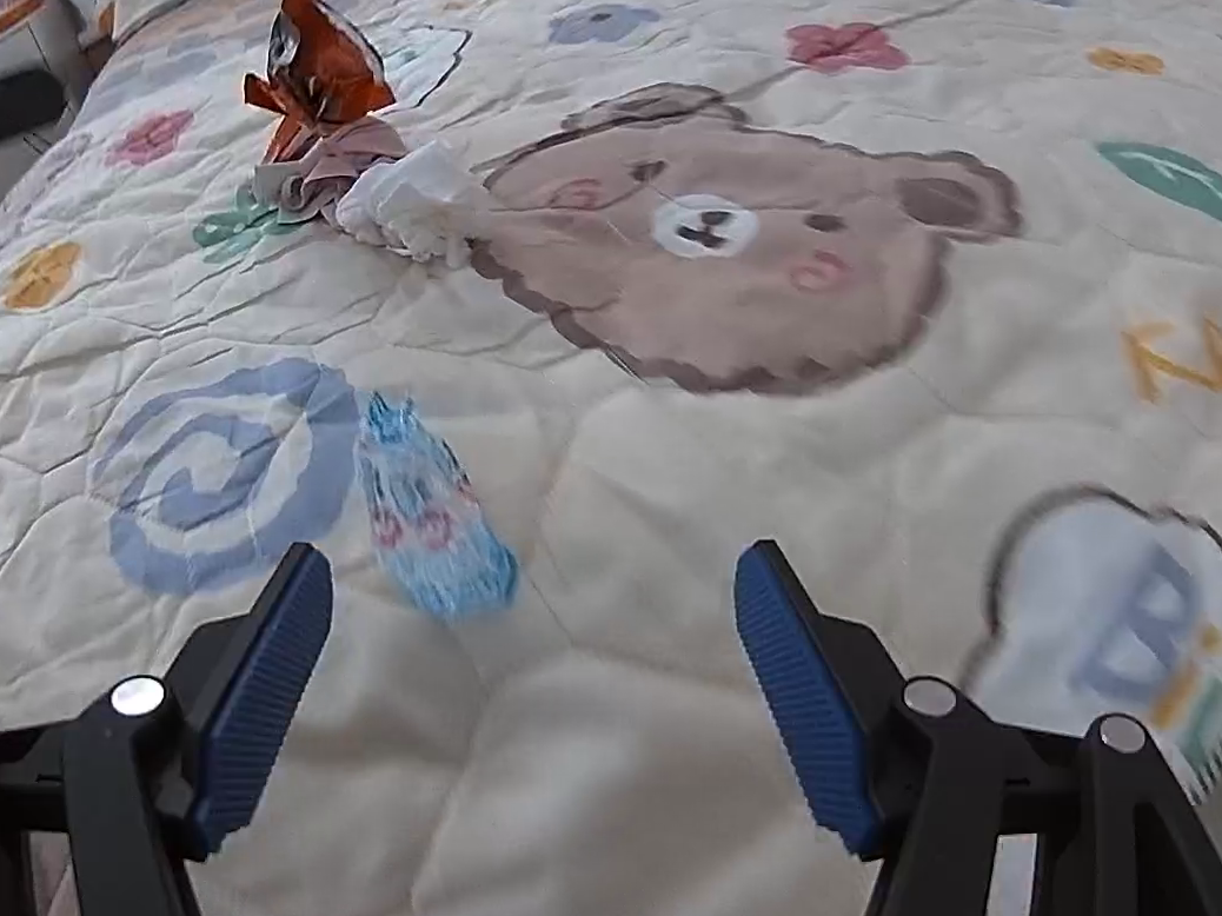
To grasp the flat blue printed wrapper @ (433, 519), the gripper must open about 3.2 centimetres.
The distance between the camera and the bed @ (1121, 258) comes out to 21.5 centimetres.
